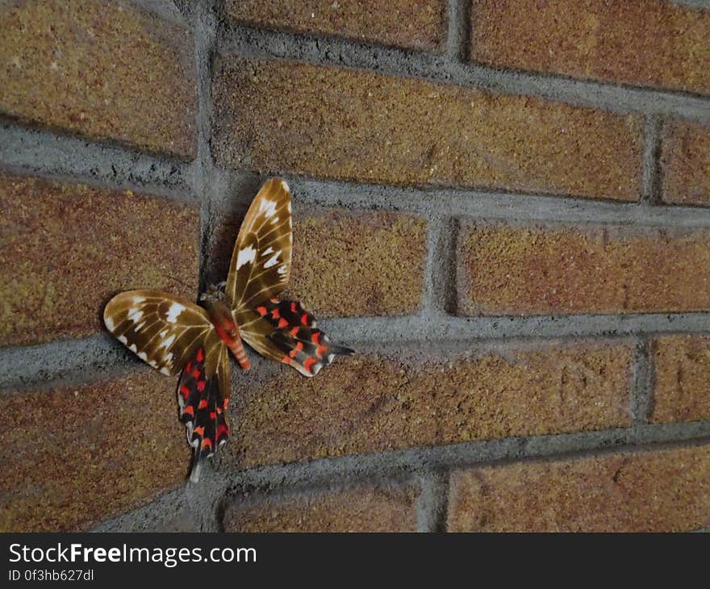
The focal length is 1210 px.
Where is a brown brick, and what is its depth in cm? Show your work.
Location: (416, 131)
Edges: (216, 109), (639, 160)
Apparent span = √((639 − 216)² + (160 − 109)²) = 426 px
Actual span ≈ 20.7 cm
Distance from the camera = focal length × actual span ÷ apparent span = 1210 × 20.7 ÷ 426 = 58.8 cm
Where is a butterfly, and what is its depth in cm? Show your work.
Location: (227, 323)
Edges: (181, 420), (290, 193)
Apparent span = √((290 − 181)² + (420 − 193)²) = 252 px
Actual span ≈ 11.5 cm
Distance from the camera = focal length × actual span ÷ apparent span = 1210 × 11.5 ÷ 252 = 55.2 cm
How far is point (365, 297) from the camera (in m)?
0.588
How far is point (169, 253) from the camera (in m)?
0.537
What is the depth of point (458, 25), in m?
0.595
